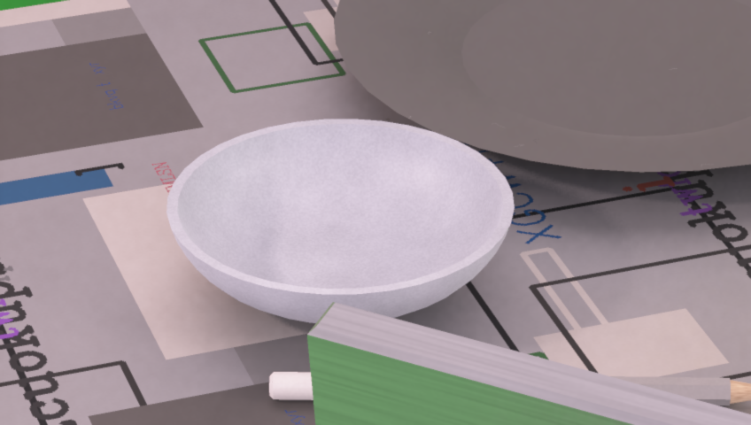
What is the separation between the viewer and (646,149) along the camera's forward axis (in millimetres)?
936

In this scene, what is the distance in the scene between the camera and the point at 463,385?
17.56 inches

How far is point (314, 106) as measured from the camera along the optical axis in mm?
983

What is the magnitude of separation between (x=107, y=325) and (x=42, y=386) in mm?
34

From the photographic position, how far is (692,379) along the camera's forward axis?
839 mm

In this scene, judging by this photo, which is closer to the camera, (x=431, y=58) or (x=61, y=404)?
(x=61, y=404)

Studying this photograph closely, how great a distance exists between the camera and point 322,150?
3.033 feet

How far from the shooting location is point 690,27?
1019 mm

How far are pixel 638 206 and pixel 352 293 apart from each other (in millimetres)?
122

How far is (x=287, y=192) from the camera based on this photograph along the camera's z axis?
3.018 ft

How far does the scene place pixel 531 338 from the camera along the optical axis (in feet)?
2.85

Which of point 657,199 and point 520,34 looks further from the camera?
point 520,34

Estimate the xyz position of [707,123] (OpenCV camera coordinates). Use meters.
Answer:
(0.100, -0.027, 0.965)

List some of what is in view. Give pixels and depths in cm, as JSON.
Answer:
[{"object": "bowl", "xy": [340, 217], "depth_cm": 91.7}]

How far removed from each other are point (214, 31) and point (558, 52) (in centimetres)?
11.2

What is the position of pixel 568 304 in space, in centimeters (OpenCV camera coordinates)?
(5.3, 2.5, 88.4)

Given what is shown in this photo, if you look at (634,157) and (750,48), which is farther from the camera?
(750,48)
